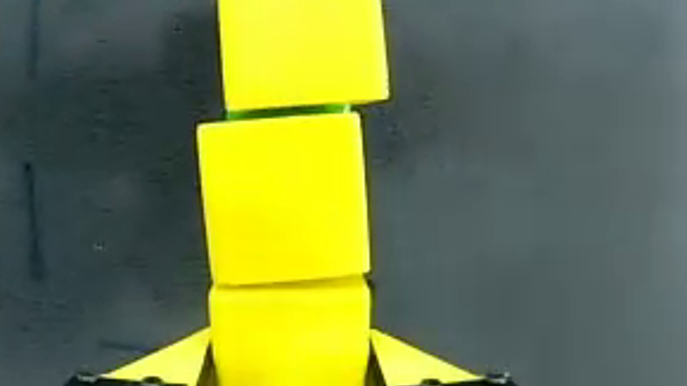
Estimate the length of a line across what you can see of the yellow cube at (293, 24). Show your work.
Actual span ≈ 2.9 cm
Edge pixels: (221, 30), (380, 19)
Apparent span = √((380 - 221)² + (30 - 19)²) = 159 px
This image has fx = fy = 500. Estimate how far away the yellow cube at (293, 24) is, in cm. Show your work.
Depth = focal length × actual span / apparent span = 500 × 2.9 / 159 = 9.1 cm
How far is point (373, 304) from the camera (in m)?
0.182
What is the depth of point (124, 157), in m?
0.177
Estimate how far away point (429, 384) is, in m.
0.075
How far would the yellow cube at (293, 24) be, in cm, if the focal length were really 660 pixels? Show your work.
Depth = focal length × actual span / apparent span = 660 × 2.9 / 159 = 12.0 cm
